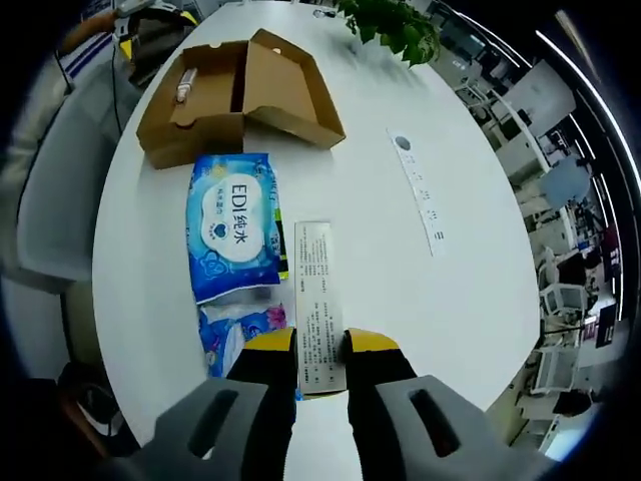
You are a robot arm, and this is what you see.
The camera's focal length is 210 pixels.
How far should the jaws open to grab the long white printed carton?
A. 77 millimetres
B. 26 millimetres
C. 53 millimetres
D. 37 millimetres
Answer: B. 26 millimetres
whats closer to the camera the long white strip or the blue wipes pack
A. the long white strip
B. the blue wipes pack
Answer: B. the blue wipes pack
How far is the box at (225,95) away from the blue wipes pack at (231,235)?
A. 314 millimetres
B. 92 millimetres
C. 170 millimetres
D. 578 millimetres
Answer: A. 314 millimetres
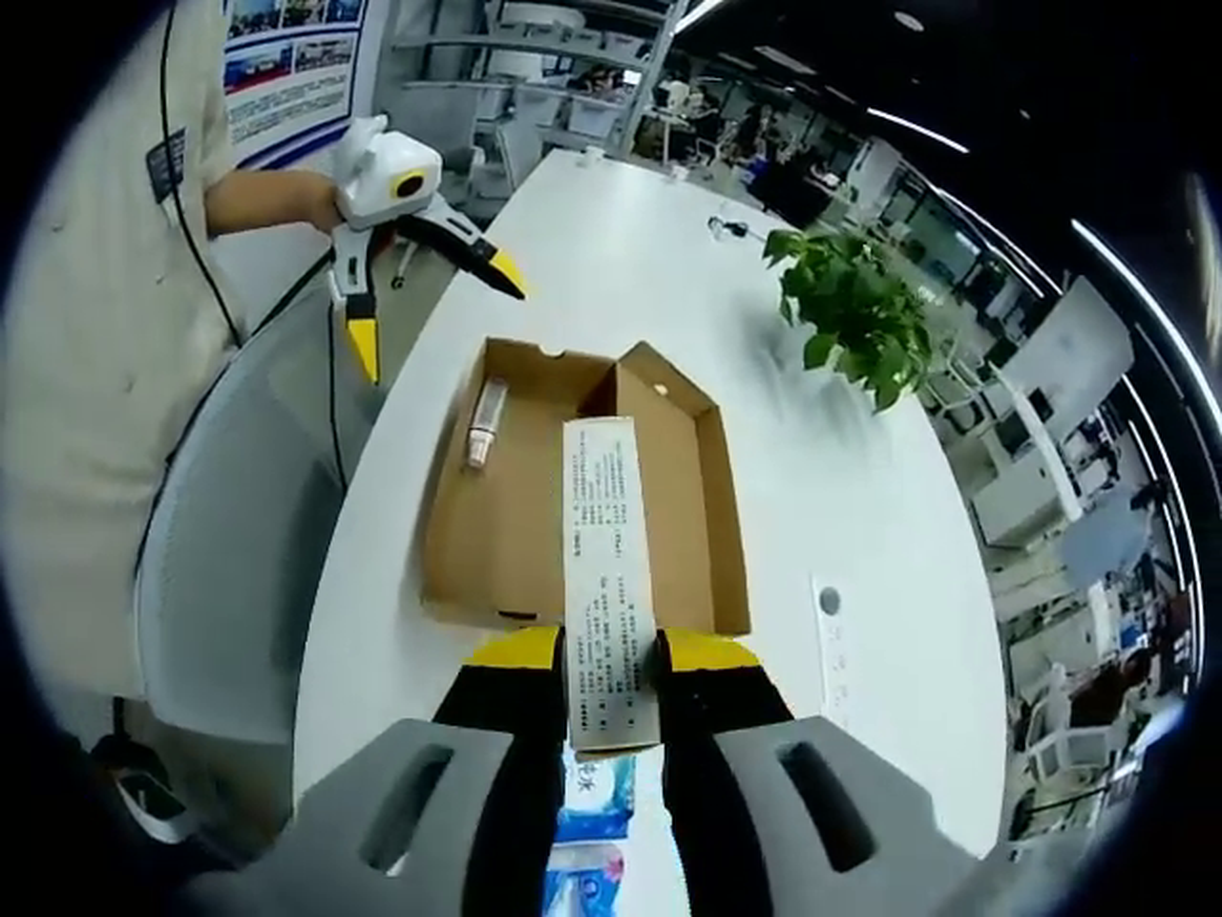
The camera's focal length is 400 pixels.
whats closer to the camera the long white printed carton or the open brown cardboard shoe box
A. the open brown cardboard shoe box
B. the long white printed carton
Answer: B. the long white printed carton
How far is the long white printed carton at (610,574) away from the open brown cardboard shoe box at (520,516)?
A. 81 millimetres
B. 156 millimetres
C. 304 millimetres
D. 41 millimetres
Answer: C. 304 millimetres
